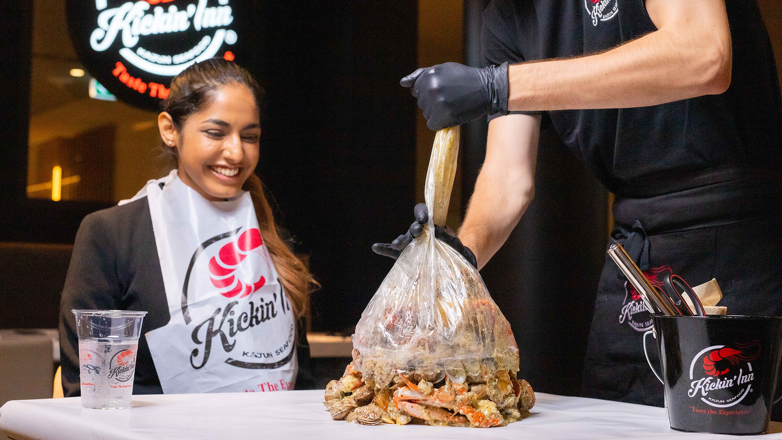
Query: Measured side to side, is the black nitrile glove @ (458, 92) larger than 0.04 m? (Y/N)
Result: Y
